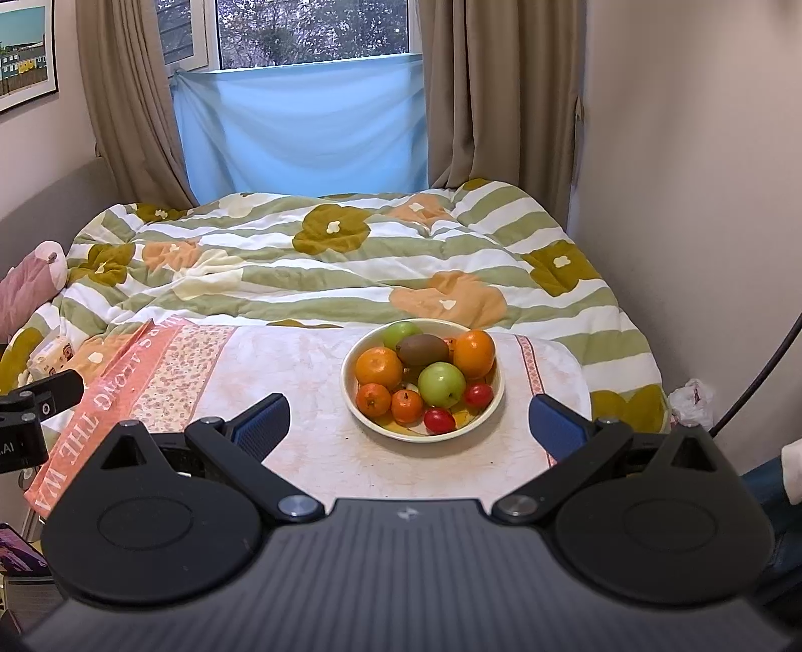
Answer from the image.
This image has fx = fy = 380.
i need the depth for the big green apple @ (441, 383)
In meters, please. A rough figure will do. The big green apple @ (441, 383) sits about 0.42 m away.
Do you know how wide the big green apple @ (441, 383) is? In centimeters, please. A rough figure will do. Around 5 cm, I'd say.
